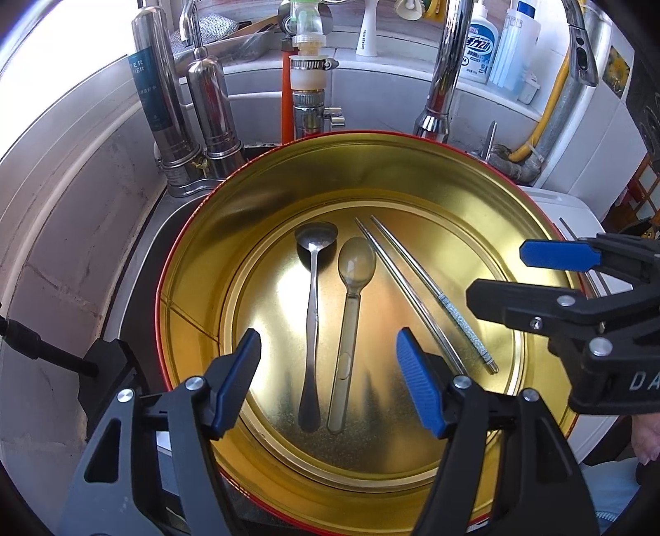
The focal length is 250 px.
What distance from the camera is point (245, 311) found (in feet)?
0.630

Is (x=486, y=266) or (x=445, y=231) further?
(x=445, y=231)

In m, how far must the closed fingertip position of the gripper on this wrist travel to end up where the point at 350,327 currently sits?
0.056

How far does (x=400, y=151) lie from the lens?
20.2 centimetres

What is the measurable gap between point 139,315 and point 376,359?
0.259 metres

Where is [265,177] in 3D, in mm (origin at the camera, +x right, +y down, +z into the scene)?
(-48, -72, 183)

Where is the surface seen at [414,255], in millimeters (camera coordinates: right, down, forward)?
(79, -13, 219)

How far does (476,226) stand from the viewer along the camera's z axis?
22.1 cm

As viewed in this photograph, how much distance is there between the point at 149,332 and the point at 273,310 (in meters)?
0.159

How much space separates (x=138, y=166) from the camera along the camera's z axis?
0.930 ft

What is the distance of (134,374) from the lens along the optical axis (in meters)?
0.181

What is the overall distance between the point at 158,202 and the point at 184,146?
0.354 feet

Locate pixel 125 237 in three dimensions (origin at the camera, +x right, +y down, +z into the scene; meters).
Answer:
(-0.294, -0.047, 0.280)

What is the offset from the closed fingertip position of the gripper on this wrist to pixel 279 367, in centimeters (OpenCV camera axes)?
(-3.4, 3.4, 3.7)

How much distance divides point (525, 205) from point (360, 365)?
7.31 inches

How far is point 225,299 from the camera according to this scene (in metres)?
0.195

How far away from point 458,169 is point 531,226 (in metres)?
0.084

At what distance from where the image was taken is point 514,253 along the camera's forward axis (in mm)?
188

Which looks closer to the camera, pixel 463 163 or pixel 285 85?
pixel 463 163

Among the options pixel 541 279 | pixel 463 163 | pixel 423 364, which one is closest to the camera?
pixel 423 364

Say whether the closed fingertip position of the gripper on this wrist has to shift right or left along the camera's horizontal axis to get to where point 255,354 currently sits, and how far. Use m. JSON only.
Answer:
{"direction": "left", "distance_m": 0.032}

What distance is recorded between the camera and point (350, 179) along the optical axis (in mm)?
235

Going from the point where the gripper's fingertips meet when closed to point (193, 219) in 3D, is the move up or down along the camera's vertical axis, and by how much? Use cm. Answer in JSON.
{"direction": "up", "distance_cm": 6.5}

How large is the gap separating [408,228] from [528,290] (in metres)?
0.171

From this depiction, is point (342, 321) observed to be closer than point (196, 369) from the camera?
No

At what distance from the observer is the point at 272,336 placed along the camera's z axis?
18.1 centimetres

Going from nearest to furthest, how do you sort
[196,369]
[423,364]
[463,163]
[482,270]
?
[423,364], [196,369], [463,163], [482,270]
